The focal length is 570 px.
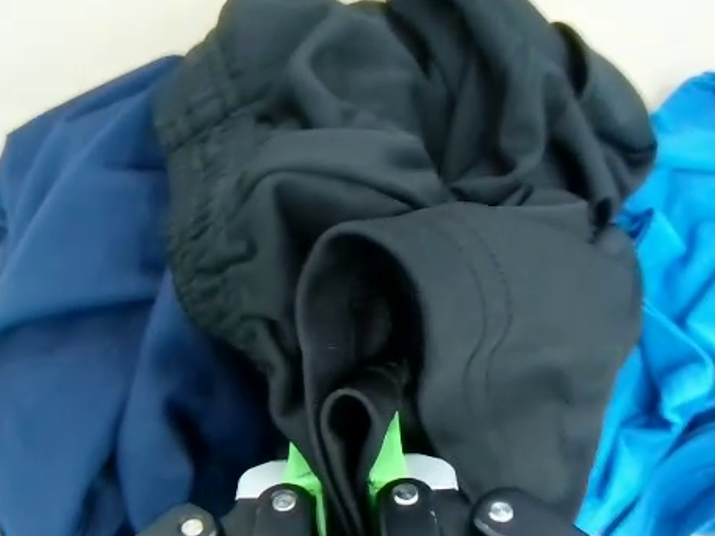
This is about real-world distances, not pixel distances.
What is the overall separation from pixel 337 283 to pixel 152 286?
8.7 centimetres

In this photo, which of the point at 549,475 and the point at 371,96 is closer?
the point at 549,475

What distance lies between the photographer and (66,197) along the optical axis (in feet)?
0.599

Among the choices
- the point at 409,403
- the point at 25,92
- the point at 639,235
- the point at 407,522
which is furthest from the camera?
the point at 639,235

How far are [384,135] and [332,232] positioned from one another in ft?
0.140

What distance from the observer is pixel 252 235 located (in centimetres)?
13.4

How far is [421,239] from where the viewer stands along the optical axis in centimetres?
12.0

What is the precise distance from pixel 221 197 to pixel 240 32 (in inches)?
2.40

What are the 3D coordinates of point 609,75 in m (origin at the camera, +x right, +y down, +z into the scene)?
(0.104, -0.081, 0.213)

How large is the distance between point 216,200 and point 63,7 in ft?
0.631

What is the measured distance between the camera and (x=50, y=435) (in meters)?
0.166

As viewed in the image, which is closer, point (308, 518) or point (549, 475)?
point (308, 518)

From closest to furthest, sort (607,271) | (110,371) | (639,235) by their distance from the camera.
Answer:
1. (607,271)
2. (110,371)
3. (639,235)

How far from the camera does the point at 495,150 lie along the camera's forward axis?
0.185m

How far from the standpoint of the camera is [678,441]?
0.268 meters

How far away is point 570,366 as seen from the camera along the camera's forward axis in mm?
129

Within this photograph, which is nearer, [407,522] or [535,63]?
[407,522]

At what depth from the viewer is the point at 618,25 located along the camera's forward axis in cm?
31.0

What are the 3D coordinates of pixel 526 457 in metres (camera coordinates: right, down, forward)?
(0.041, 0.045, 0.128)

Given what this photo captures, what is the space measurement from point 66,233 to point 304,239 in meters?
0.098

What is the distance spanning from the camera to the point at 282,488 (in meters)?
0.103

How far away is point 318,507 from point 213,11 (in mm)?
242

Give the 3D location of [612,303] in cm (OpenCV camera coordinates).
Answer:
(6.7, 0.9, 14.0)
